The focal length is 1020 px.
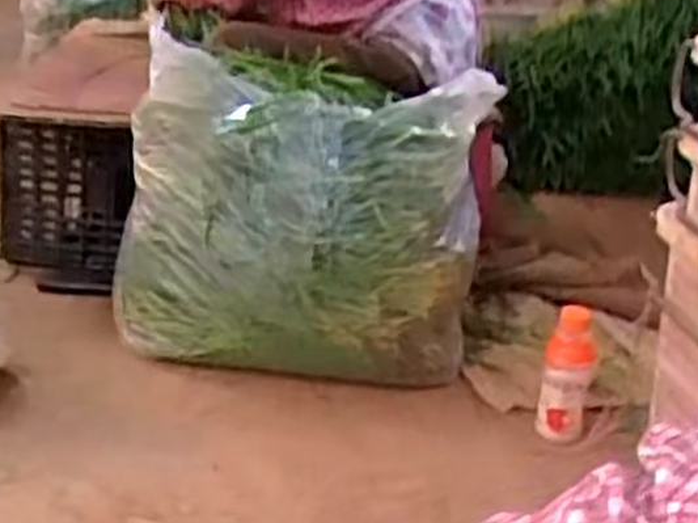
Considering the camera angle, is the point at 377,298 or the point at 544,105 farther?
the point at 544,105

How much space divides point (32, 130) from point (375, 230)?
61.0 cm

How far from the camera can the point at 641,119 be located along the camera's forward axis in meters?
2.29

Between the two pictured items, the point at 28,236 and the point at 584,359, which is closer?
the point at 584,359

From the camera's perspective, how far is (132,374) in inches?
59.28

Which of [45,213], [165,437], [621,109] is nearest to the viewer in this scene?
[165,437]

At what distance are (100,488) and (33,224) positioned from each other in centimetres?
67.4

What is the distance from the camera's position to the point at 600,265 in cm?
181.5

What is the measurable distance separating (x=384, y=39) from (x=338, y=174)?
17.44 inches

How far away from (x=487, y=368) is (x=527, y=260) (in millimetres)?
313

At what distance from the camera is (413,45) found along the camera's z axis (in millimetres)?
1786

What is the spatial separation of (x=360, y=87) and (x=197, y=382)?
1.798 feet

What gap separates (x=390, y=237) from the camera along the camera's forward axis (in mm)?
1414

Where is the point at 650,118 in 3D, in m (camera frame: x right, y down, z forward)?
(0.660, -0.314, 2.294)

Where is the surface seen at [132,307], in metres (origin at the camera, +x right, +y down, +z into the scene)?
(-0.331, 0.070, 1.549)

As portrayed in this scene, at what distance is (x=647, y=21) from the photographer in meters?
2.29

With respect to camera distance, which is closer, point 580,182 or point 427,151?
point 427,151

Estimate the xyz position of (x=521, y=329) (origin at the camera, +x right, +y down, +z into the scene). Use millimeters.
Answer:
(283, 112, 1701)

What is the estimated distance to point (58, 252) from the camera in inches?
72.45

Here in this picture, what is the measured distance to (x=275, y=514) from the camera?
3.994 ft

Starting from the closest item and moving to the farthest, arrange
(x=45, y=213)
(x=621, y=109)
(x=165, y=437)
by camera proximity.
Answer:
(x=165, y=437), (x=45, y=213), (x=621, y=109)

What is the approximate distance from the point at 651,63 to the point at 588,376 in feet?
3.69

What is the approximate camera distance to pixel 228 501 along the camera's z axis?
4.043ft
